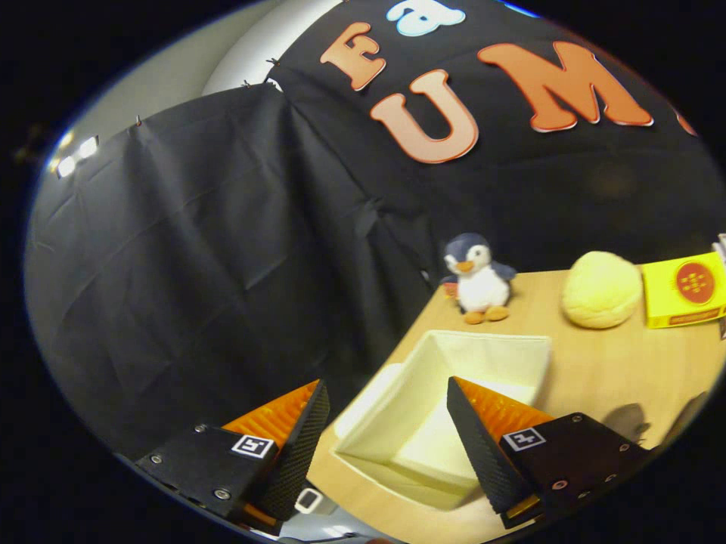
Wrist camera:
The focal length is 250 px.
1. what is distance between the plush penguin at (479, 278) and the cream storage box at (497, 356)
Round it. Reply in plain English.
Measured in 3D, the distance from the plush penguin at (479, 278) to the cream storage box at (497, 356) is 26 cm.
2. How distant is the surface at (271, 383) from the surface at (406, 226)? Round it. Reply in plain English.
The estimated distance from the surface at (271, 383) to the surface at (406, 226) is 85 cm.
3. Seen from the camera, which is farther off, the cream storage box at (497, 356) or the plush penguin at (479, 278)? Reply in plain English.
Given the cream storage box at (497, 356) and the plush penguin at (479, 278), the farther one from the lens is the plush penguin.
